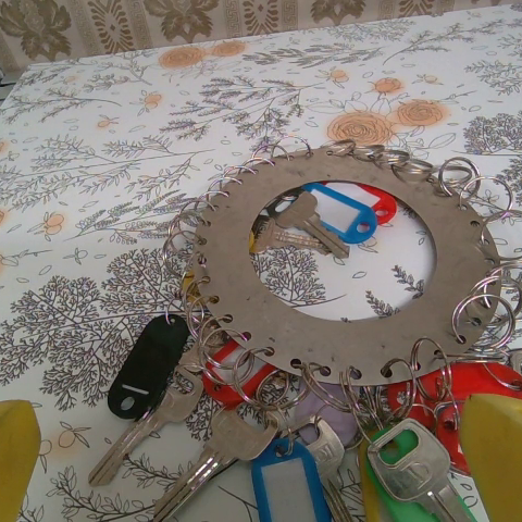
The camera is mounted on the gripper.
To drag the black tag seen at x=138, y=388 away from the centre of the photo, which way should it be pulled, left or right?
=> left
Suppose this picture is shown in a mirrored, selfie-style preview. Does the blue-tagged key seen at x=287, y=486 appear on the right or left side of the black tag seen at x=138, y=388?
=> left
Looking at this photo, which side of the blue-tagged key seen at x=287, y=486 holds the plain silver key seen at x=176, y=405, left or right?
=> left
